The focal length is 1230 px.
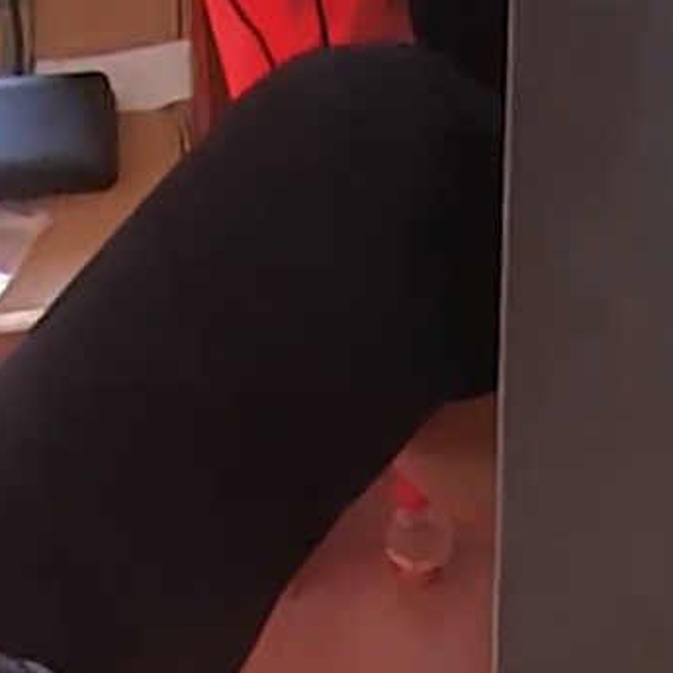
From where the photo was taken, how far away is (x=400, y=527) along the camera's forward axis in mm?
1012

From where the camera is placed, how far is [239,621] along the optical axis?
0.519 meters

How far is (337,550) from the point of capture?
1041 mm

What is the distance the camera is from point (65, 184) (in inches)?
28.41

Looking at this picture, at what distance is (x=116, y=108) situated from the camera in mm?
757

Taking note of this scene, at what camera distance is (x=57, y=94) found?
2.386 feet

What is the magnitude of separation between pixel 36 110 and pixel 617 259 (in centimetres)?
45.0

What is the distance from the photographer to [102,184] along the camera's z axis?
0.724 metres

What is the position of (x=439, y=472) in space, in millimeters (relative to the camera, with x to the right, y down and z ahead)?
(45, 59, 532)

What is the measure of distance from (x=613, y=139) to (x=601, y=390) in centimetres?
8.4

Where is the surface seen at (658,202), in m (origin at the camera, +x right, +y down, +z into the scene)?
(0.095, -0.039, 0.365)

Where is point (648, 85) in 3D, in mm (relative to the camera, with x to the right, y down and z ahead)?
(97, -77, 389)

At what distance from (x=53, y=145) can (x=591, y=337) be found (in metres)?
0.446

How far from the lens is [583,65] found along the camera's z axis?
0.397 metres

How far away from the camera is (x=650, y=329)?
34.6 centimetres

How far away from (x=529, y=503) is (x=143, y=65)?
1.610 ft

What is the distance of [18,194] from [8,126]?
0.121ft
